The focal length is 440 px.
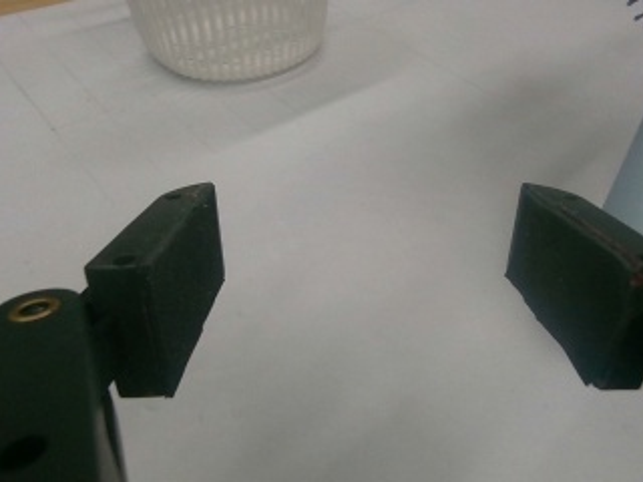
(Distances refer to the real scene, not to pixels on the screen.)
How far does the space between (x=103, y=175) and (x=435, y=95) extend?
0.692 feet

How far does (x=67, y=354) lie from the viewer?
6.3cm

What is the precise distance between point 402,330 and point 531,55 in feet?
0.915

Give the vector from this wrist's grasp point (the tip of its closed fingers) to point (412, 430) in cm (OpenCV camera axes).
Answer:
(2.3, 7.4, 4.9)

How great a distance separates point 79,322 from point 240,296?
0.399 ft

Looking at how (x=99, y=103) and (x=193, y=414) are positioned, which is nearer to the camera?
(x=193, y=414)

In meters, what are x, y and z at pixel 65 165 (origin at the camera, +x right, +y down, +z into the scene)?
(-0.134, -0.040, 0.236)

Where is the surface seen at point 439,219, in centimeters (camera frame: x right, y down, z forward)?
(6.1, -1.1, 22.3)

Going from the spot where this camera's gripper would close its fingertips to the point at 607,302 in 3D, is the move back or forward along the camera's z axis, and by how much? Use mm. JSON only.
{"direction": "back", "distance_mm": 38}

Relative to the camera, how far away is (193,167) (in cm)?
23.9

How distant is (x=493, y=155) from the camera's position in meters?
0.258

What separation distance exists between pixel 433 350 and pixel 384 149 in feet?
0.418

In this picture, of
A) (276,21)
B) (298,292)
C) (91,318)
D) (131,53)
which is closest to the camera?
(91,318)

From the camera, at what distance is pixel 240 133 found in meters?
0.259

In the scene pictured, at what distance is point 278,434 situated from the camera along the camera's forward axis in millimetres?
155

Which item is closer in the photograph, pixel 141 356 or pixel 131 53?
pixel 141 356

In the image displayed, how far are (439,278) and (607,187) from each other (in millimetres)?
130

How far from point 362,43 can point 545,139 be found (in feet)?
0.510

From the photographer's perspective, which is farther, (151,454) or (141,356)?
(151,454)

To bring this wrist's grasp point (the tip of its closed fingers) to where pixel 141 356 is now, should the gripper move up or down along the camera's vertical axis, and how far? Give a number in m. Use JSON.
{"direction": "down", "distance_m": 0.025}

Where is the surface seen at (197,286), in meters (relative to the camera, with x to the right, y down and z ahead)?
(-0.026, 0.009, 0.092)

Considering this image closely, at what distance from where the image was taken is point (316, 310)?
187 mm

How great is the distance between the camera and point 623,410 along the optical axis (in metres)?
0.163

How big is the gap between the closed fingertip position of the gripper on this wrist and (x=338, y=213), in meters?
0.116

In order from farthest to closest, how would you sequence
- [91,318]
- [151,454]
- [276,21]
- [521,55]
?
[521,55]
[276,21]
[151,454]
[91,318]

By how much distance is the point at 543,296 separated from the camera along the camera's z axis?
88 mm

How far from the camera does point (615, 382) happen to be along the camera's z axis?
7.4 cm
